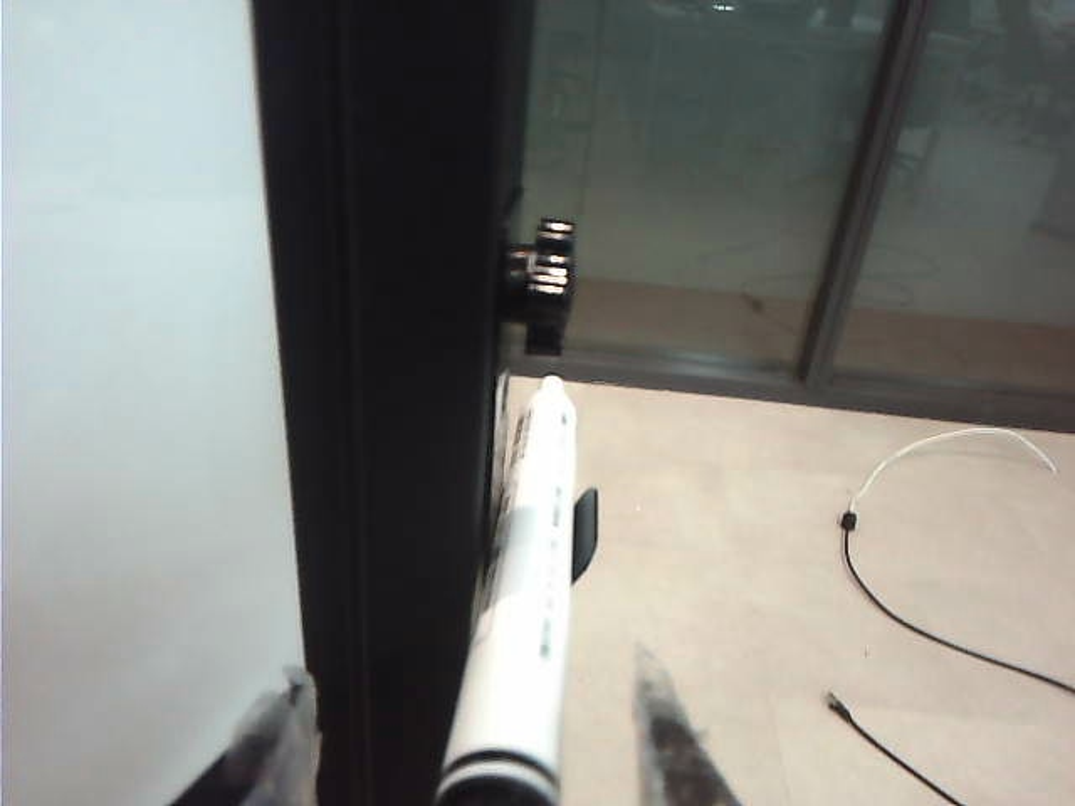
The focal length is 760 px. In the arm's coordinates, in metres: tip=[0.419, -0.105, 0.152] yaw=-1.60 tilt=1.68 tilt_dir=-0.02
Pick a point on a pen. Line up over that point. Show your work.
Pen: at (524, 588)
Where the gripper would land: (473, 724)
Gap right in the image ~ 0.005 m
Gap up in the image ~ 0.028 m
Image right, in the arm's axes = (cos(yaw), sin(yaw)) = (cos(-1.60), sin(-1.60)) = (-0.029, -1.000)
Image up, in the arm's axes = (-sin(yaw), cos(yaw)) = (1.000, -0.029)
Move = gap right * image right + gap up * image up = 0.005 * (-0.029, -1.000) + 0.028 * (1.000, -0.029) = (0.028, -0.006) m
Goal = tip + move = (0.419, -0.105) + (0.028, -0.006) = (0.447, -0.111) m
Distance to move = sqrt(0.028**2 + (-0.006)**2) = 0.029 m
Already lined up (within 0.02 m)? 0.029 >= 0.02, so no
